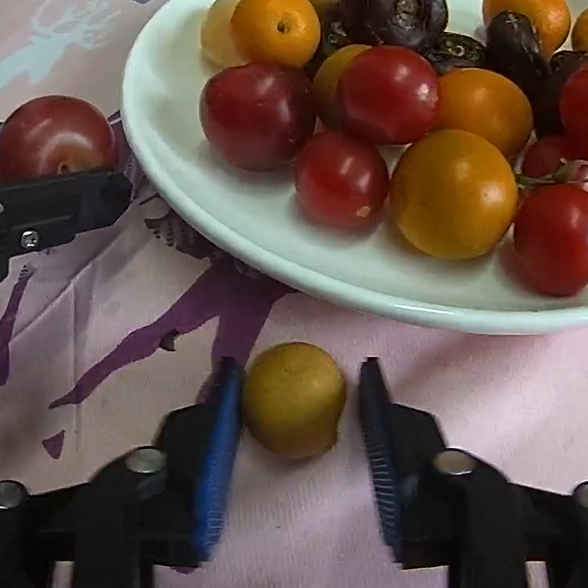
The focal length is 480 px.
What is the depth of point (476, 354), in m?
0.133
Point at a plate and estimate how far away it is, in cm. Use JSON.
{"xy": [249, 214], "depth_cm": 15.5}
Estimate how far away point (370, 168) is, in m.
0.136
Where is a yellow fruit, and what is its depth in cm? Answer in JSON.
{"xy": [292, 386], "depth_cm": 10.9}
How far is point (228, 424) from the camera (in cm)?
10.1
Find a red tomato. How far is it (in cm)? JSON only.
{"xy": [387, 88], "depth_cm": 12.5}
